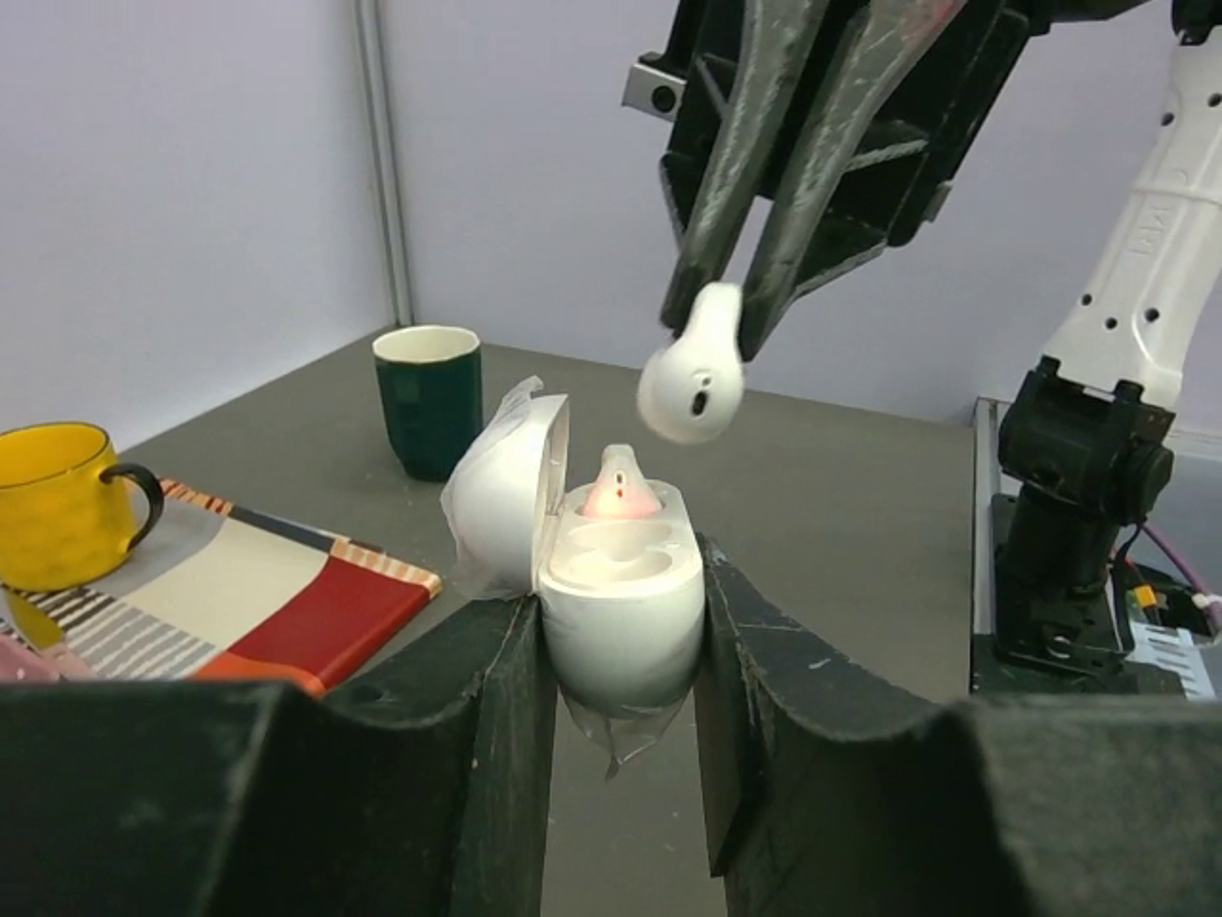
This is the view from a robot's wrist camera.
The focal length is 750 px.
The charging case sits 4.0 in from the camera.
The true length of the earbud at column 690, row 392, not its pixel size, is 0.8 in.
A gripper closing on the earbud at column 690, row 392 needs an opening of about 0.5 in.
